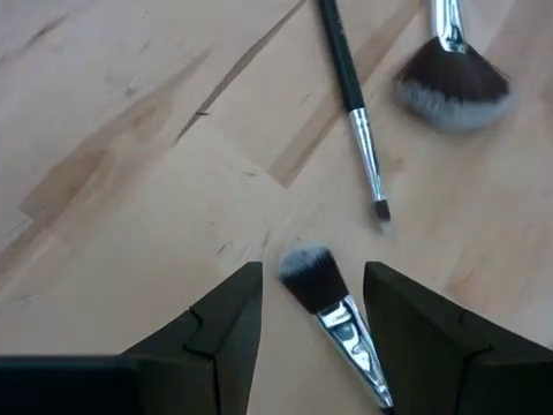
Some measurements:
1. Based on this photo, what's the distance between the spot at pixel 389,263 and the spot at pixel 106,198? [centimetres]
11.7
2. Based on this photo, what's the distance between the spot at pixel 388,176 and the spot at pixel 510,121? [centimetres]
9.3
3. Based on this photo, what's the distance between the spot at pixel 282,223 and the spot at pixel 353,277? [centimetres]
3.8
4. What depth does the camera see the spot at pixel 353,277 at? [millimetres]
155
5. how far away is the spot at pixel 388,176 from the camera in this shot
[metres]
0.169
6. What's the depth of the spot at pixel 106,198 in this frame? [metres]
0.126
